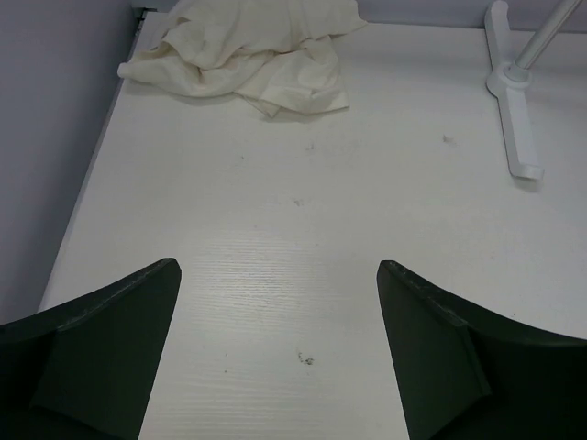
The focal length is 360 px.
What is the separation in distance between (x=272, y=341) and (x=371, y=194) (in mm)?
217

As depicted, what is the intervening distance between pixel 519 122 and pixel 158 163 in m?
0.498

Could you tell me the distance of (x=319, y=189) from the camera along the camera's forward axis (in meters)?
0.458

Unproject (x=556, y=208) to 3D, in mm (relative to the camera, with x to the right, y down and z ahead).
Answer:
(341, -22, 453)

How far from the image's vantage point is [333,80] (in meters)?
0.544

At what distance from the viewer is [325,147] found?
48.9 centimetres

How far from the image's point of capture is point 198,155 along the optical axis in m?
0.479

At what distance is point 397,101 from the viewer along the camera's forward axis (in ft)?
1.746

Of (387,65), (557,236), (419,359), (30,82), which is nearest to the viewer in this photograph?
(419,359)

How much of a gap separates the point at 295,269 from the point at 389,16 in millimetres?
507

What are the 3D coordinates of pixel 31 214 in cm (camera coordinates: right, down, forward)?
(-29.5, -1.2, 40.5)

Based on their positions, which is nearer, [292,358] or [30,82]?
[292,358]

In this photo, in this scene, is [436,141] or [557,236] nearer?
[557,236]

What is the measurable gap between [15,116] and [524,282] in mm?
592

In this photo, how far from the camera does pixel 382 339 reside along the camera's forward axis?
37.5cm

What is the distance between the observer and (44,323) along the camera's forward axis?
8.0 centimetres

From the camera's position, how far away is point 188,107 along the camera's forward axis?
1.702 ft

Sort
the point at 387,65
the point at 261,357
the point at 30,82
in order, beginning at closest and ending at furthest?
the point at 261,357 → the point at 30,82 → the point at 387,65

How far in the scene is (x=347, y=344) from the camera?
372 millimetres

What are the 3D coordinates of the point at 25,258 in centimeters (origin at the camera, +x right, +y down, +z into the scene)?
(-29.6, 3.7, 39.6)

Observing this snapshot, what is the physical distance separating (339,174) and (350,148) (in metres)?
0.048

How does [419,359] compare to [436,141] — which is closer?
[419,359]

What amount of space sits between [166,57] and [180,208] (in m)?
0.236
